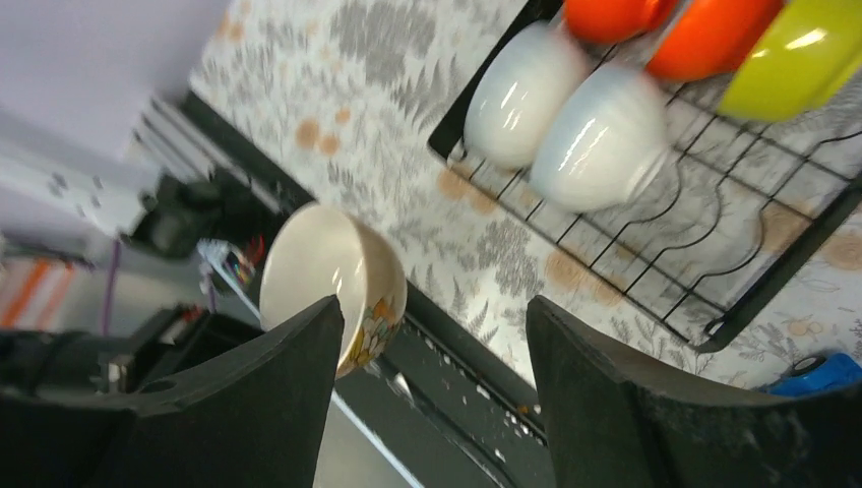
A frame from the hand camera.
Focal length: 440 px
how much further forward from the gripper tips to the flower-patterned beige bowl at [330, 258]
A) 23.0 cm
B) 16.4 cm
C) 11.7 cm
C
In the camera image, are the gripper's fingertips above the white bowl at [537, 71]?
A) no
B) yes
A
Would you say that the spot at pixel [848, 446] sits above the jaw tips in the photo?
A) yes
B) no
B
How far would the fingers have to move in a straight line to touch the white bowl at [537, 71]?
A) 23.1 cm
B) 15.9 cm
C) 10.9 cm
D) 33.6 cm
A
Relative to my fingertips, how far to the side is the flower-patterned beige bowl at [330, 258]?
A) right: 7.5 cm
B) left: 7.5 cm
B
